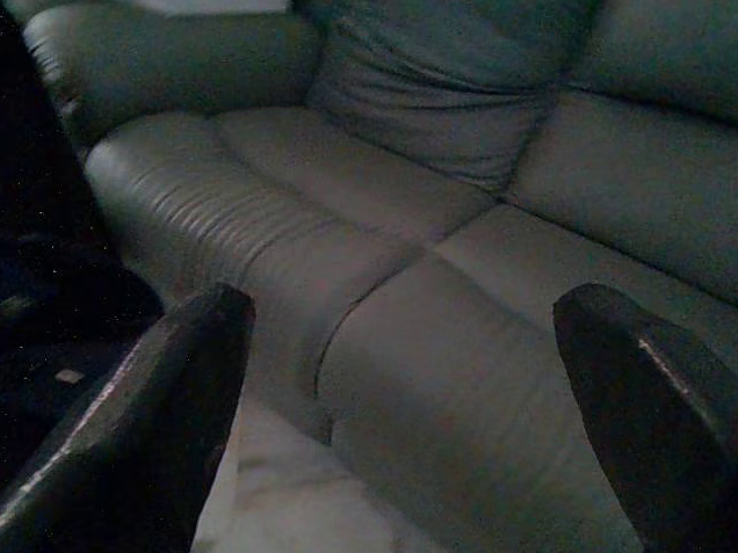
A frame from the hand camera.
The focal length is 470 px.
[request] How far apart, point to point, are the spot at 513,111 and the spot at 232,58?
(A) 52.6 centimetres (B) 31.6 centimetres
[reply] A
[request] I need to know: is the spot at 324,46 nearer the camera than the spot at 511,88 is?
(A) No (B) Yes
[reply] A
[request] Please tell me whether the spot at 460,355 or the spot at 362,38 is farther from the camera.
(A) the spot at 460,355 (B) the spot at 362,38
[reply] B
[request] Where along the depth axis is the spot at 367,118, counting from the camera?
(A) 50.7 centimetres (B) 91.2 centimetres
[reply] B
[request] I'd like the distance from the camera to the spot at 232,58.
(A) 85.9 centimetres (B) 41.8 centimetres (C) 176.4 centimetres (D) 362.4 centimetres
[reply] A
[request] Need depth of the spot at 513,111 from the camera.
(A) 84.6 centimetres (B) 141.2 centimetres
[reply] A
